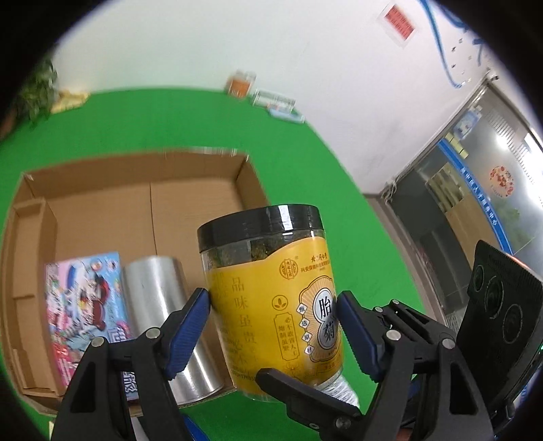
- Any idea how far the point at 419,361 is from the green tabletop at 305,163?
- About 58.2 centimeters.
- whether the yellow-labelled jar at 272,305 is farther from the viewer than the green tabletop at 305,163
- No.
- What's the camera's distance to the silver cylinder at 154,288?
- About 16.9 centimeters.
